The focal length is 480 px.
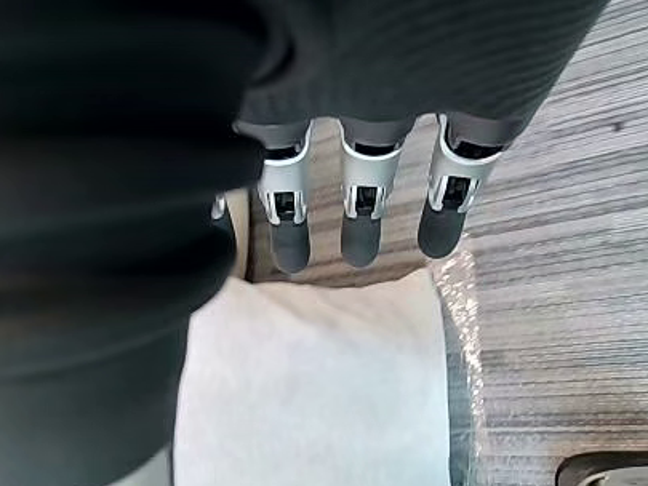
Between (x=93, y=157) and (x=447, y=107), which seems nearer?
(x=93, y=157)

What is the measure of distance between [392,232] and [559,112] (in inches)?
9.10

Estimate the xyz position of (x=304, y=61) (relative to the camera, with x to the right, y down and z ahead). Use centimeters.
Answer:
(-0.2, -2.3, 6.5)

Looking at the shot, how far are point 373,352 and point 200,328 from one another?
163 mm

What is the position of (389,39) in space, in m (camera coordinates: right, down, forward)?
(0.009, -0.026, 0.066)

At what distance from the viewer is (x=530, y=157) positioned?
57.1 centimetres

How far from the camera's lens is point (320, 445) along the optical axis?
381 mm

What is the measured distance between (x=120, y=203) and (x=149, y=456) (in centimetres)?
3.3

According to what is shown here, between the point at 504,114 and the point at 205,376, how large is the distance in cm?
31.4

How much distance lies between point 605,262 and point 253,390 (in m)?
0.397

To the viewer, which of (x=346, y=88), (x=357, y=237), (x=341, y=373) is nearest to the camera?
(x=346, y=88)

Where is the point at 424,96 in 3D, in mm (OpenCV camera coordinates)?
(17, -24, 82)

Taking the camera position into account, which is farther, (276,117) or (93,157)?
(276,117)

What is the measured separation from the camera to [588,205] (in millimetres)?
533

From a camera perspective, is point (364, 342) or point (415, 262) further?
point (415, 262)

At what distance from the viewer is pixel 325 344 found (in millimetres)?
408

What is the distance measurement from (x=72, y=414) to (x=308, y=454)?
355 millimetres

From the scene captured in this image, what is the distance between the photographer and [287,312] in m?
0.413

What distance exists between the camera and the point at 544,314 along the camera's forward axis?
530mm

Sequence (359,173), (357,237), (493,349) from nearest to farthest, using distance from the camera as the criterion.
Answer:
(359,173) → (357,237) → (493,349)

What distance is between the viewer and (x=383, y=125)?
0.123 m

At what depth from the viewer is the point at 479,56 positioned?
0.072 metres

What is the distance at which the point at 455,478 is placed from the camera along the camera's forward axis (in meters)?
0.536
